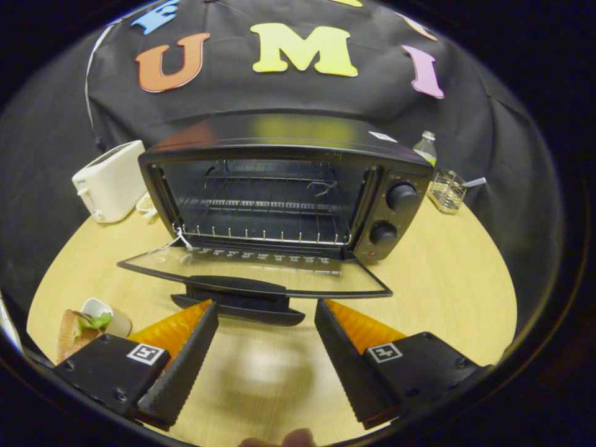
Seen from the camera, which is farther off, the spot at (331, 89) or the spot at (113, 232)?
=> The spot at (331, 89)
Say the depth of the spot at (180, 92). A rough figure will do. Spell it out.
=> Four hundred fifty-nine millimetres
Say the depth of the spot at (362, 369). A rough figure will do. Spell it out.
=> Sixty-four millimetres
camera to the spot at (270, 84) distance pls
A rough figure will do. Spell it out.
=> Four hundred eighty-two millimetres
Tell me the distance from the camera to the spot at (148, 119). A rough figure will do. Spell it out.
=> Five hundred one millimetres
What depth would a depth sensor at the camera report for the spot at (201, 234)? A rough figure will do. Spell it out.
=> Two hundred eighty-one millimetres
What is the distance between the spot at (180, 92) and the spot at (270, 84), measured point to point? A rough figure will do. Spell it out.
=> Three hundred eight millimetres
